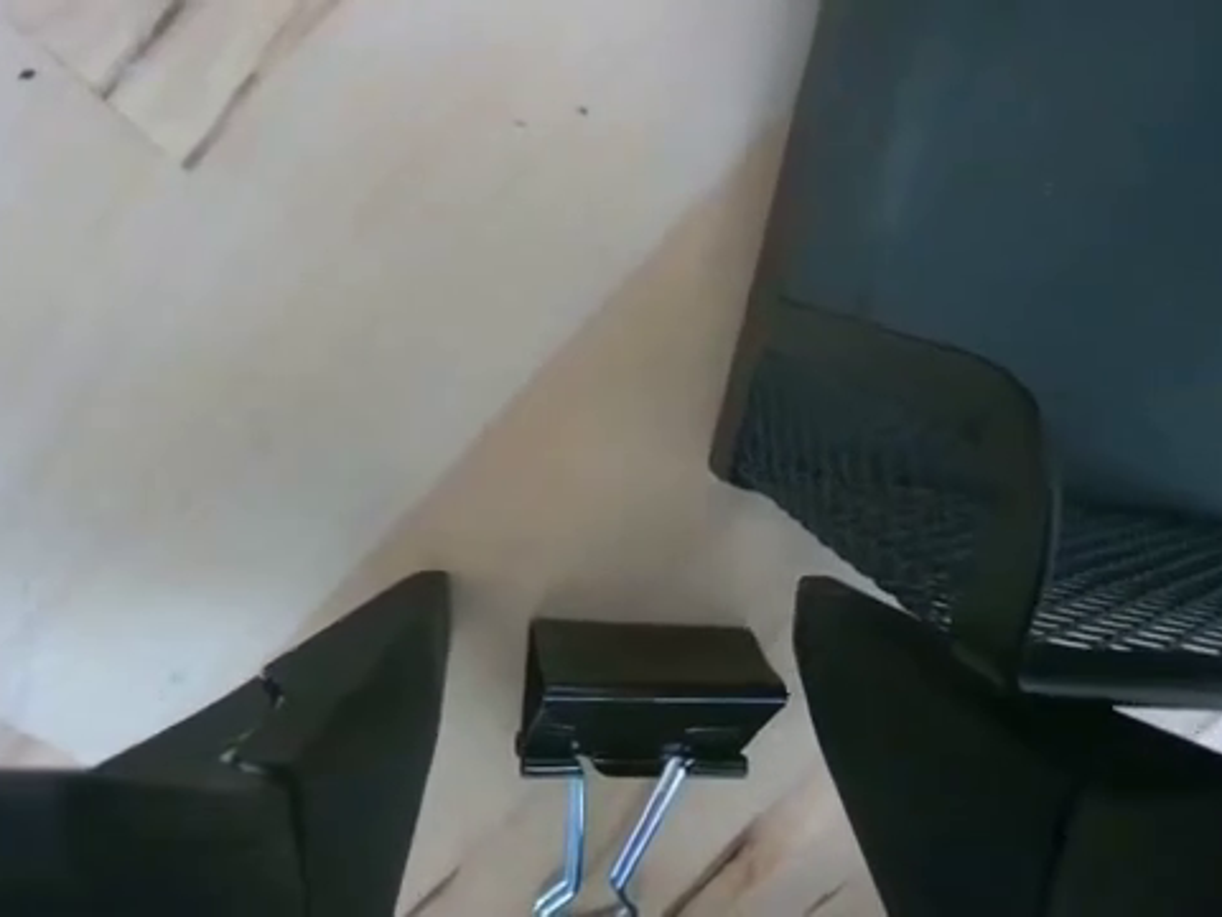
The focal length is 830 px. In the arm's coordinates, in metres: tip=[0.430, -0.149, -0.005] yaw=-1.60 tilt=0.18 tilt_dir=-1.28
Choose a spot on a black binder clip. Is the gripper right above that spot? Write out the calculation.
Black binder clip: at (653, 696)
Where the gripper would land: (614, 587)
Offset right in the picture ≈ 0.001 m
Offset up in the picture ≈ -0.008 m
Picture right, in the arm's axes = (cos(yaw), sin(yaw)) = (cos(-1.60), sin(-1.60)) = (-0.029, -1.000)
Picture up, in the arm's axes = (-sin(yaw), cos(yaw)) = (1.000, -0.029)
Move = offset right × picture right + offset up × picture up = 0.001 × (-0.029, -1.000) + (-0.008) × (1.000, -0.029) = (-0.008, -0.001) m
Goal = tip + move = (0.430, -0.149) + (-0.008, -0.001) = (0.422, -0.150) m
Length of the move = √((-0.008)² + (-0.001)²) = 0.008 m
Lined up (within 0.02 m)? 0.008 < 0.02, so yes
